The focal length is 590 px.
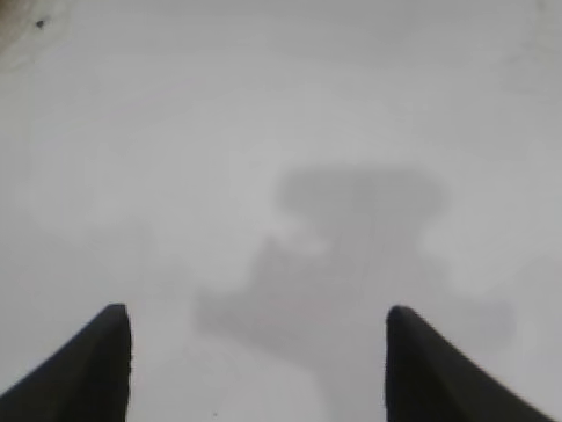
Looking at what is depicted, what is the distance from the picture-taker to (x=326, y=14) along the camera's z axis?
1.093 ft

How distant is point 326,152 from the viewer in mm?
334

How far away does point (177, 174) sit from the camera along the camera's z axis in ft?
1.128

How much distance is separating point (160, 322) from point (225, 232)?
0.212ft

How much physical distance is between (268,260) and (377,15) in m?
0.149

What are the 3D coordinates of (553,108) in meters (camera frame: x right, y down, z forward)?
(0.143, -0.054, 0.320)

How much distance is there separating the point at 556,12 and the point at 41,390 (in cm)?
32.2

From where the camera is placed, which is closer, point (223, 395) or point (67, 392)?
point (67, 392)

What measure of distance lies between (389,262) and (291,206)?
0.204 ft

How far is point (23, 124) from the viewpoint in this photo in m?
0.356

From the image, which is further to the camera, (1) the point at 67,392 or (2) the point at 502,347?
(2) the point at 502,347

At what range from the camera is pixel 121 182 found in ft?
1.141

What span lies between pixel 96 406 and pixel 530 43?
0.987ft

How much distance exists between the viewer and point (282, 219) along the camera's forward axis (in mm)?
336

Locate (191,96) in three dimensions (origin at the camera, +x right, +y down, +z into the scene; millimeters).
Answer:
(-52, -67, 343)

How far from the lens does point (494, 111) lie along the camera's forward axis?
0.323 metres

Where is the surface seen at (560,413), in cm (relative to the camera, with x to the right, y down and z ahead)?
(14.3, 10.4, 31.7)

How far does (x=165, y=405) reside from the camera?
0.342 meters

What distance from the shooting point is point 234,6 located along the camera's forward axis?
13.36 inches

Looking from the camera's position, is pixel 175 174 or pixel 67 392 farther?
pixel 175 174

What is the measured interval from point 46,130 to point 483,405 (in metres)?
0.326
